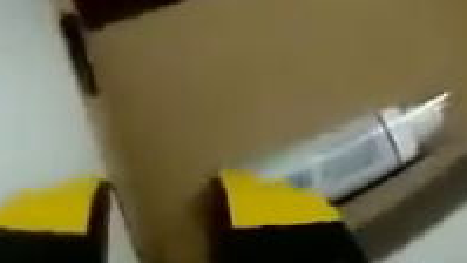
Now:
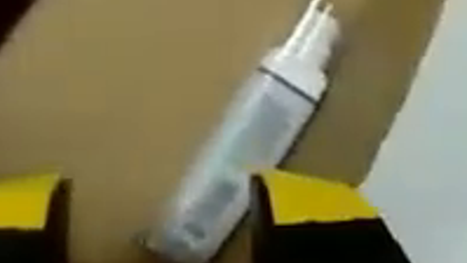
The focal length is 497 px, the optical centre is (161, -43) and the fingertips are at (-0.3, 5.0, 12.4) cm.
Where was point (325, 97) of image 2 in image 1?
[411, 168]
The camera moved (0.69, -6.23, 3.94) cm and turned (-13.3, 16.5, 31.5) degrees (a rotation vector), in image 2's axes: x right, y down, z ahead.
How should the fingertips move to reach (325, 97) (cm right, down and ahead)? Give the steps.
Match in image 1: (411, 168)
Lens distortion: noticeable, but triangulation still works here
Without the rotation = (411, 168) rotated by (13.3, -16.5, -31.5) degrees = (282, -69)
Parallax in y = -69 - 97 = -166 px
Pixels from centre = -69 - (-43) = -26 px
Depth = (focal length * move down - pixels from centre * move ahead) / parallax = (497 * (-6.23) - (-26) * 3.94) / (-166) = (-3096.31 - (-102.44)) / (-166) = -2993.87 / (-166) = 18.0 cm
Right of the camera ≈ 6.4 cm
Down from the camera ≈ 5.4 cm
From the fingertips = (right, down, depth) - fingertips = (6.4, 5.4, 18.0) - (-0.3, 5.0, 12.4) = (6.7, 0.4, 5.6) cm
If I closed now, would that point be between the fingertips? no
